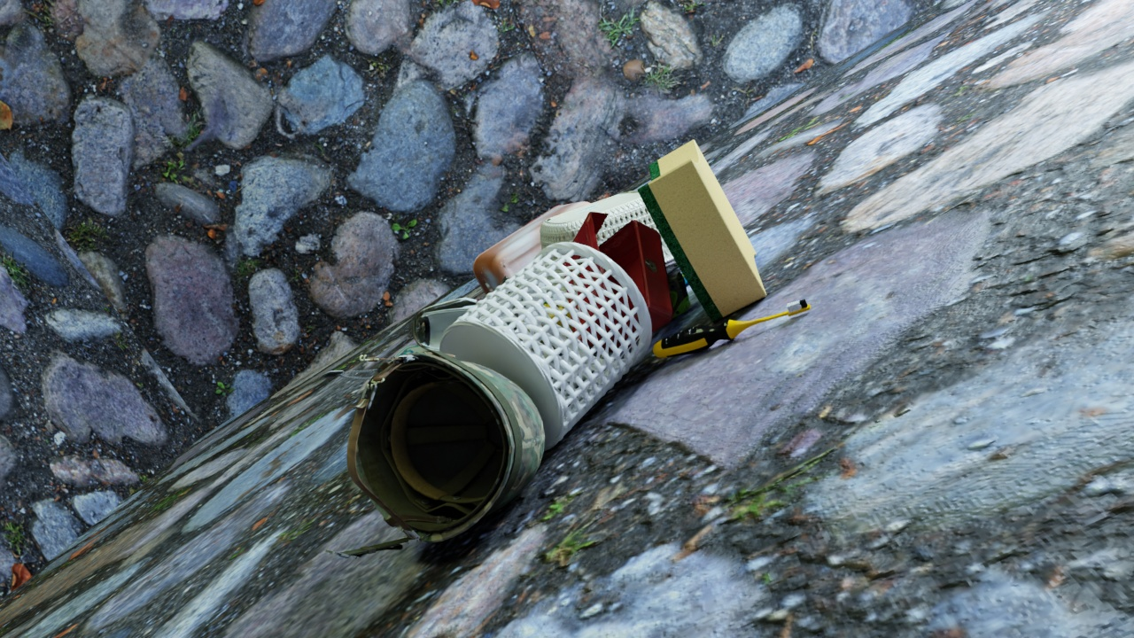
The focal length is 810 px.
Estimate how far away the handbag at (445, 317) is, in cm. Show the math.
Edges: (465, 297), (422, 347)
True span across the line of sight: about 11.0 cm
Span in pixels = sqrt((465 - 422)^2 + (347 - 297)^2) = 66 px
Distance from the camera = focal length * true span / span in pixels = 810 * 11.0 / 66 = 135.0 cm
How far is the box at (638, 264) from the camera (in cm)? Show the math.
Edges: (586, 217), (672, 316)
True span across the line of sight: about 18.3 cm
Span in pixels = sqrt((672 - 586)^2 + (316 - 217)^2) = 131 px
Distance from the camera = focal length * true span / span in pixels = 810 * 18.3 / 131 = 113.2 cm
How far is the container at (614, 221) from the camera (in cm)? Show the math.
Edges: (540, 236), (679, 271)
True span across the line of sight: about 24.7 cm
Span in pixels = sqrt((679 - 540)^2 + (271 - 236)^2) = 143 px
Distance from the camera = focal length * true span / span in pixels = 810 * 24.7 / 143 = 139.9 cm
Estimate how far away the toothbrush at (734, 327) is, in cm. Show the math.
Edges: (652, 351), (810, 305)
True span across the line of sight: about 18.9 cm
Span in pixels = sqrt((810 - 652)^2 + (351 - 305)^2) = 165 px
Distance from the camera = focal length * true span / span in pixels = 810 * 18.9 / 165 = 92.8 cm
